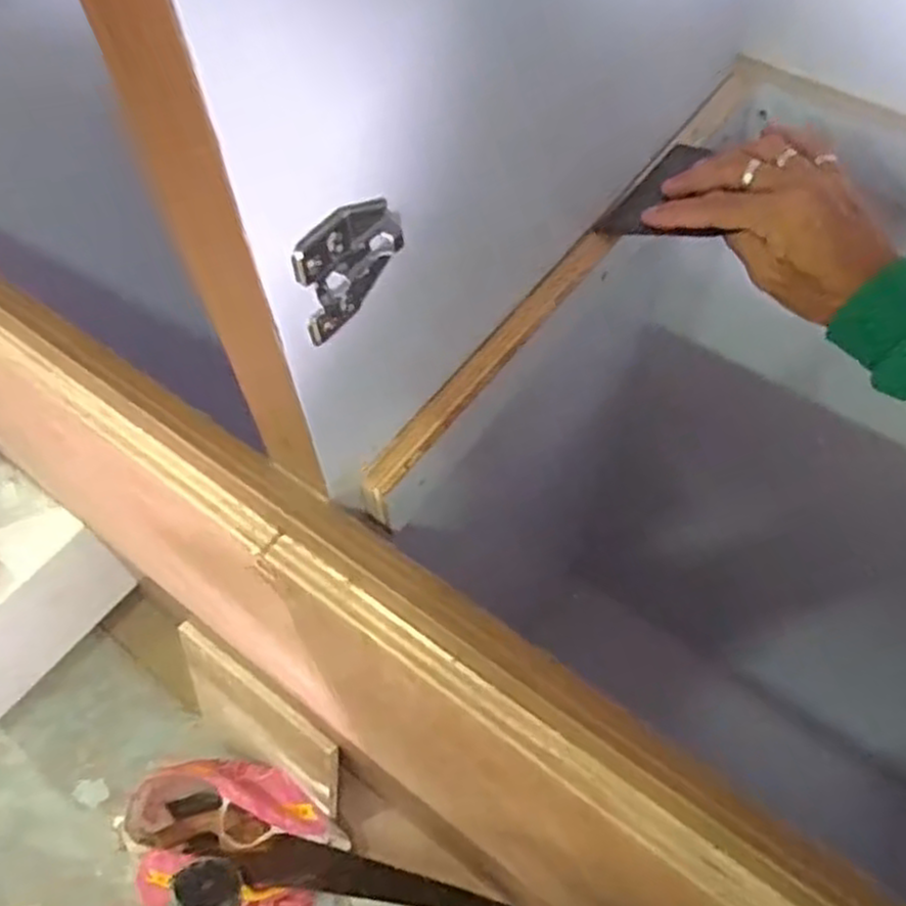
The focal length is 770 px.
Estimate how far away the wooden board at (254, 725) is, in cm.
122.4
